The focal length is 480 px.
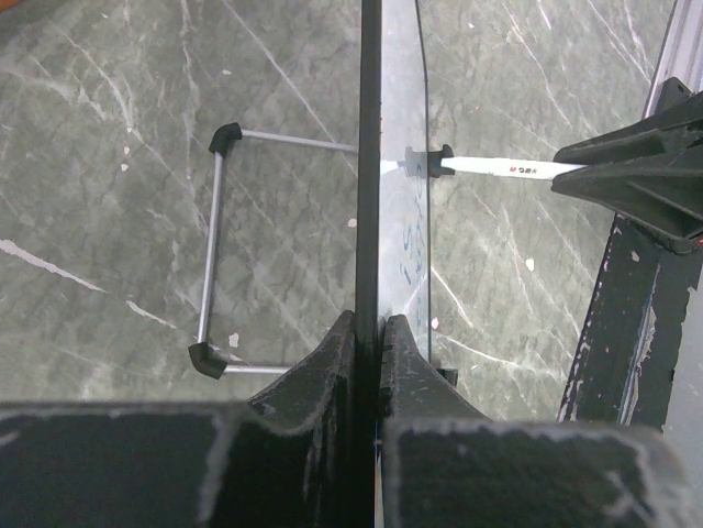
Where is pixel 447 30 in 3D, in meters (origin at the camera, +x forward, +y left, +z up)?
(0.400, -0.083, 0.200)

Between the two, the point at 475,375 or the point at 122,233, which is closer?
the point at 122,233

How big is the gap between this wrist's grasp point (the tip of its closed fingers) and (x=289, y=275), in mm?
173

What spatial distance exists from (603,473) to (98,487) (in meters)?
0.034

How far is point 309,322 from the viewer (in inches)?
12.36

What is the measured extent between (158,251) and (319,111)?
14.6 centimetres

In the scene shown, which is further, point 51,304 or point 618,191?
point 51,304

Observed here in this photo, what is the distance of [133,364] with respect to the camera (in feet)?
0.905

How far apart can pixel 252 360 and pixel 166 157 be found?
0.135 m

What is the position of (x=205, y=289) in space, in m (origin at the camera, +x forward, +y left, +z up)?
(0.295, 0.087, -0.016)

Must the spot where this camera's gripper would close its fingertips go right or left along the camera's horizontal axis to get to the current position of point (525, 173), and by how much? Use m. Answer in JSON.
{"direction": "right", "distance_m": 0.088}

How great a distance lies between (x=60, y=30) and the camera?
11.57 inches

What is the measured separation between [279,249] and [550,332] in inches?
9.16

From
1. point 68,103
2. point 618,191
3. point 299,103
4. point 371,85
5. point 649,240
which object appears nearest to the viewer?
point 371,85

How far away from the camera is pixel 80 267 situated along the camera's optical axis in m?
0.276

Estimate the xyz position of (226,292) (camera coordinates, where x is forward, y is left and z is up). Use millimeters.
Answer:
(300, 76, -17)

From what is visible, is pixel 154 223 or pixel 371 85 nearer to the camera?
pixel 371 85

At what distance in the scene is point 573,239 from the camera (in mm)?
409

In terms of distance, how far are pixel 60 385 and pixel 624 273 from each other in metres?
0.443

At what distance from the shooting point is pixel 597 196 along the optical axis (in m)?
0.248

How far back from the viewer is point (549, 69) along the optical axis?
17.17 inches

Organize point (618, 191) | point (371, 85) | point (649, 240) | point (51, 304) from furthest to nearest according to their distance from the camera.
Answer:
1. point (649, 240)
2. point (51, 304)
3. point (618, 191)
4. point (371, 85)

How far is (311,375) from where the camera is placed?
0.095m

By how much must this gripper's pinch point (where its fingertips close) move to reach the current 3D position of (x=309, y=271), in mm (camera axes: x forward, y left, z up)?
(171, 35, 14)

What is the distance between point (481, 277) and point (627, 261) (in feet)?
0.559

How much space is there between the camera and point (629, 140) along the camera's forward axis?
229 millimetres

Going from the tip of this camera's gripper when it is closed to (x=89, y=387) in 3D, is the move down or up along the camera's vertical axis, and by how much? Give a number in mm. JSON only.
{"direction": "down", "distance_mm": 48}
